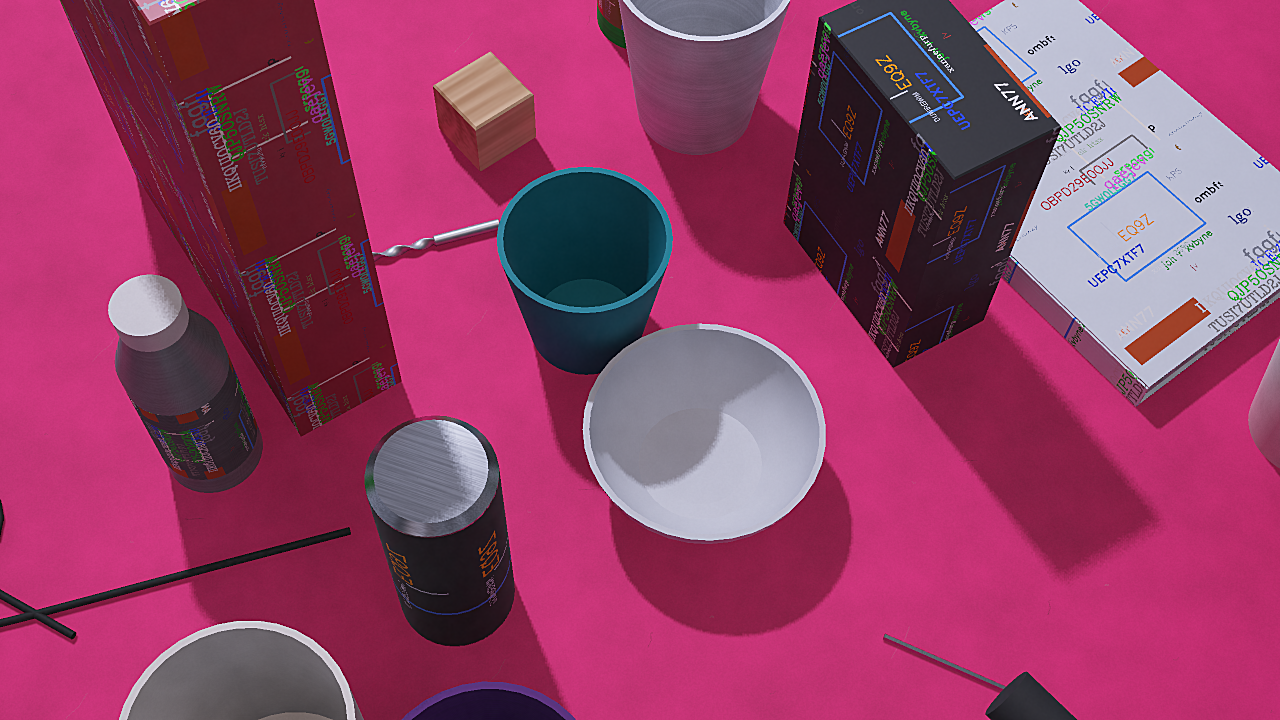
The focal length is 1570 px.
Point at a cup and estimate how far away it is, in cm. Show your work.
Position in the image: (584, 263)
Edges: (556, 171), (627, 345)
Span in pixels = √((627 - 556)² + (345 - 171)²) = 188 px
Real span ≈ 9.1 cm
Distance from the camera = focal length · real span / span in pixels = 1570 · 9.1 / 188 = 76.0 cm
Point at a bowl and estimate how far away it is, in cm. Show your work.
Position in the image: (704, 433)
Edges: (622, 351), (785, 514)
Span in pixels = √((785 - 622)² + (514 - 351)²) = 231 px
Real span ≈ 11.0 cm
Distance from the camera = focal length · real span / span in pixels = 1570 · 11.0 / 231 = 74.8 cm
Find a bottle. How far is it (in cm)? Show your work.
Position in the image: (183, 386)
Edges: (134, 407), (229, 359)
Span in pixels = √((229 - 134)² + (407 - 359)²) = 106 px
Real span ≈ 4.5 cm
Distance from the camera = focal length · real span / span in pixels = 1570 · 4.5 / 106 = 66.7 cm
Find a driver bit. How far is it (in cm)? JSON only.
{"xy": [943, 662], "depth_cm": 72.0}
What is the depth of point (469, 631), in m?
0.704
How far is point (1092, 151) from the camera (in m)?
0.846
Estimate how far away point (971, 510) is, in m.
0.761
